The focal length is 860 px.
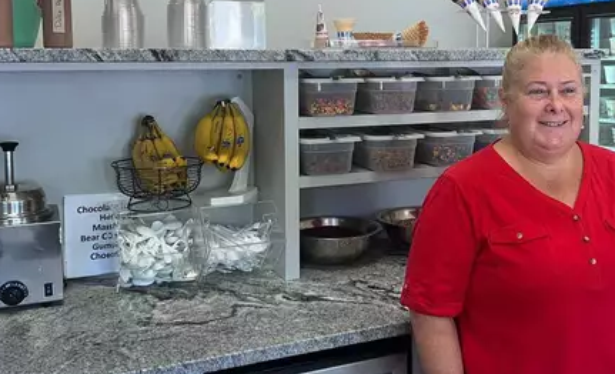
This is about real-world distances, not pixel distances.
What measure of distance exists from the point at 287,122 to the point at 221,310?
52cm

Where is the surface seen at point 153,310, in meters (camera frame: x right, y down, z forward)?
(-0.36, 0.29, 2.03)

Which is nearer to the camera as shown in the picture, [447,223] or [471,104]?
[447,223]

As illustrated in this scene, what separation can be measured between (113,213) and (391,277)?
0.76m

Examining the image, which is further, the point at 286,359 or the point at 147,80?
the point at 147,80

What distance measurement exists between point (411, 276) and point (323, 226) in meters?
0.96

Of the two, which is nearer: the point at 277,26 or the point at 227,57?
the point at 227,57

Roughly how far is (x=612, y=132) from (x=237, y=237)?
2.91 m

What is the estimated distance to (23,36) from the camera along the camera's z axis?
6.71ft

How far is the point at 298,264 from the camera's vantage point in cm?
230

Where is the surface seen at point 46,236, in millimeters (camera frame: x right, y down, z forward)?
(-610, 115, 2051)

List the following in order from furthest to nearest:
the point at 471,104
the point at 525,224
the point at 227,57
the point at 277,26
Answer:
1. the point at 277,26
2. the point at 471,104
3. the point at 227,57
4. the point at 525,224

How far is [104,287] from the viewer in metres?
2.23

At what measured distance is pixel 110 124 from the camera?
2400mm

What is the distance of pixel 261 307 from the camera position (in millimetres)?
2048

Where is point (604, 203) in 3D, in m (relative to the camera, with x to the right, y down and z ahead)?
(0.59, 0.03, 1.68)

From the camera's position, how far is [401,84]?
7.81ft

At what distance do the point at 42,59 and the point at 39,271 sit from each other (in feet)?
1.63

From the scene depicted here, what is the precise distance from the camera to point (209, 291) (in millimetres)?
2184

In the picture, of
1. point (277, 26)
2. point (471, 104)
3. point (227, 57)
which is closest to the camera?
point (227, 57)

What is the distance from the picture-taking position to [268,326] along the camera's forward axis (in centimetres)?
191

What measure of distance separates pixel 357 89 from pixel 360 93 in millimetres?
19

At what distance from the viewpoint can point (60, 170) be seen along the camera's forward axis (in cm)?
236
